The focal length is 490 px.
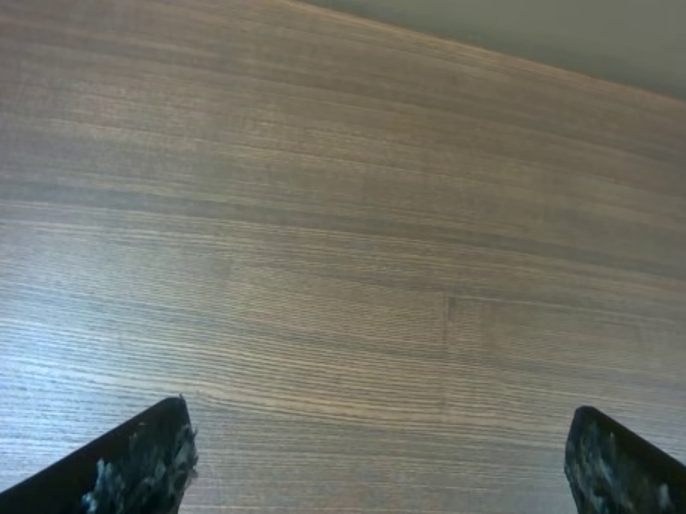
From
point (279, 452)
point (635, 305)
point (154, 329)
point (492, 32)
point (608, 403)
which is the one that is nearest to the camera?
point (279, 452)

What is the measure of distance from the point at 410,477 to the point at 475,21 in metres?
0.43

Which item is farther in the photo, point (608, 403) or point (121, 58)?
point (121, 58)

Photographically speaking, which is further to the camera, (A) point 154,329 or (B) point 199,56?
(B) point 199,56

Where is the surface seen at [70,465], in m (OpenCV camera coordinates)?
(-0.037, 0.028, 0.070)

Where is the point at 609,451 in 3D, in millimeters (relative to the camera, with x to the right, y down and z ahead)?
(43, 32, 76)

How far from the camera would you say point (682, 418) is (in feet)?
1.18

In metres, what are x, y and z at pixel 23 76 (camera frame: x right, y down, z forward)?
(-0.248, -0.141, 0.400)

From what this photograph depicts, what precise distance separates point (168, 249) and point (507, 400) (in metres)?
0.27

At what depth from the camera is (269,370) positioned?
0.33 m

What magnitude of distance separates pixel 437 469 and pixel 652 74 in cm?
48.3

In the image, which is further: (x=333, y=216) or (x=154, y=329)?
(x=333, y=216)

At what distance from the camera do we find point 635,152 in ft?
1.54

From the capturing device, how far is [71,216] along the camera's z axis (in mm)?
358

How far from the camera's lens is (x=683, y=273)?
418mm

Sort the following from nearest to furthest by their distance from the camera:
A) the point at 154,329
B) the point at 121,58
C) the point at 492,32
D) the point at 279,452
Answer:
the point at 279,452 < the point at 154,329 < the point at 121,58 < the point at 492,32

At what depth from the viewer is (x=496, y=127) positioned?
0.46 m

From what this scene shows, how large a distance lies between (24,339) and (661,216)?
1.723 ft

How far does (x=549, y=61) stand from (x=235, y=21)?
1.075 feet

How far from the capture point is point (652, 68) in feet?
1.66

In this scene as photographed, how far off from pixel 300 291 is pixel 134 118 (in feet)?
0.64

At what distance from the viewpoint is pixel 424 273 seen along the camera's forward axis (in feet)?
1.25

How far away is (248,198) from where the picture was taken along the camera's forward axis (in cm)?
38.5
